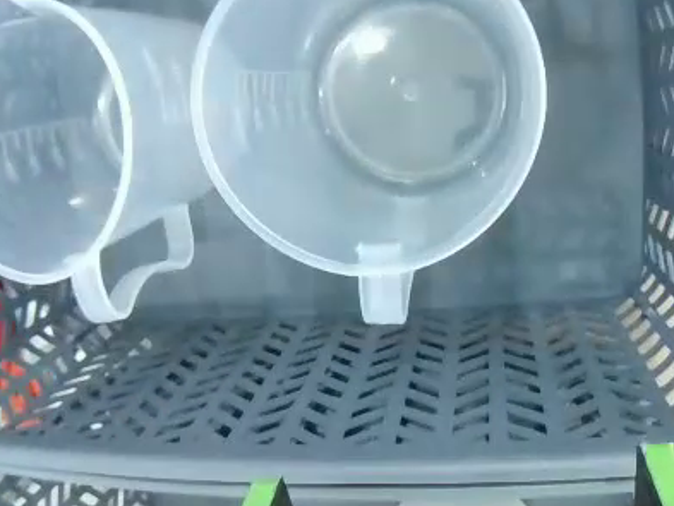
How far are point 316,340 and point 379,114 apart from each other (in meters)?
0.102

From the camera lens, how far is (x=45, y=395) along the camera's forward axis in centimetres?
25.0

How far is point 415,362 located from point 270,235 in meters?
0.093

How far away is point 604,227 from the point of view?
25.9cm

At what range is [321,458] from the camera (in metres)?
0.183

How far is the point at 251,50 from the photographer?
18.6cm

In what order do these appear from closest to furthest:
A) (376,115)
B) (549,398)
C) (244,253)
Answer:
(549,398) < (376,115) < (244,253)

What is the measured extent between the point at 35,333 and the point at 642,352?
0.270 m

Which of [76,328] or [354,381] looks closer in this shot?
[354,381]

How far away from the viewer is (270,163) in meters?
0.203

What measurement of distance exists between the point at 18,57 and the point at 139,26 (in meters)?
0.052

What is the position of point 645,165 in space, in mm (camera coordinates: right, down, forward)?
(132, -40, 245)

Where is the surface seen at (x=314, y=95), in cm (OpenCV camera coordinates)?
(-1.1, -6.9, 26.9)

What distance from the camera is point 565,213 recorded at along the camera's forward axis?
0.859ft

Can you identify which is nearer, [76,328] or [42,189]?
[42,189]

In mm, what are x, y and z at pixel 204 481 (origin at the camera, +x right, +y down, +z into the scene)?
(-45, 74, 193)

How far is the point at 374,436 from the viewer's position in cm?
19.1

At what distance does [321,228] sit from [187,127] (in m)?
0.066

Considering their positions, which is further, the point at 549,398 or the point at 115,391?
the point at 115,391

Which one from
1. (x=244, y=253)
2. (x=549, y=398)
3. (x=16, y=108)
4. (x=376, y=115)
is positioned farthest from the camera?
(x=244, y=253)

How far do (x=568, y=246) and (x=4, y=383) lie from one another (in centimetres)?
26.1

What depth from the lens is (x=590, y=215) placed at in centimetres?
25.9

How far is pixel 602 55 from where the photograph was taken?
240mm
